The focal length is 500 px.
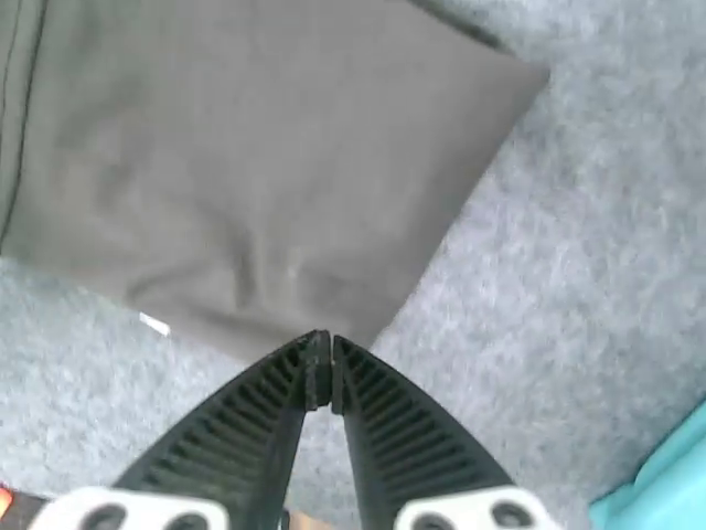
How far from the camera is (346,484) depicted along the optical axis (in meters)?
0.268

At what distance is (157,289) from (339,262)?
0.083 metres

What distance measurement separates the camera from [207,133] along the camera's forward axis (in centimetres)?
19.8

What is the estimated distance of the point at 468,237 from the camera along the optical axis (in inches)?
8.42

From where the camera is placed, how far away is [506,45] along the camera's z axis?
18.5cm

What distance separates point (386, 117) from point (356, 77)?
19mm

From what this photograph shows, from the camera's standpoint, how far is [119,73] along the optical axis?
19.0 centimetres

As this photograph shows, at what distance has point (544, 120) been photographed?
0.642ft

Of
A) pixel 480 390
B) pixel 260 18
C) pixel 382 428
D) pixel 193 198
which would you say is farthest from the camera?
pixel 480 390

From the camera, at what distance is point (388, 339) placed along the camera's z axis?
0.765ft

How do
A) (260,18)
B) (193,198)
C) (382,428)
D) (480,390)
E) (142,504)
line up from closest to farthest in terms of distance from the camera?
(142,504)
(382,428)
(260,18)
(193,198)
(480,390)

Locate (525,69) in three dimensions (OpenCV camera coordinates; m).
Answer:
(0.061, -0.074, 0.188)

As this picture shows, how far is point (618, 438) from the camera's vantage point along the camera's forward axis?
0.834 ft

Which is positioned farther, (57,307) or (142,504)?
(57,307)

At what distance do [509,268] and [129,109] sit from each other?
169 millimetres

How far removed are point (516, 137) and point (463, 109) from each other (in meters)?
0.024

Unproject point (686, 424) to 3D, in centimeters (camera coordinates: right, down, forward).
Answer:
(15.9, 7.8, 24.5)

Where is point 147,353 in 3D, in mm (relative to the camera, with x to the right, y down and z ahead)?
(-103, 42, 237)

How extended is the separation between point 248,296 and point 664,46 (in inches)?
7.63

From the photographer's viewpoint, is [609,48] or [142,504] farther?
[609,48]

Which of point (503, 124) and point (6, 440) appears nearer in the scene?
point (503, 124)

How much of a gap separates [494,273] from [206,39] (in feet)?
0.490

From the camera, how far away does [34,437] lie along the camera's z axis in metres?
0.255
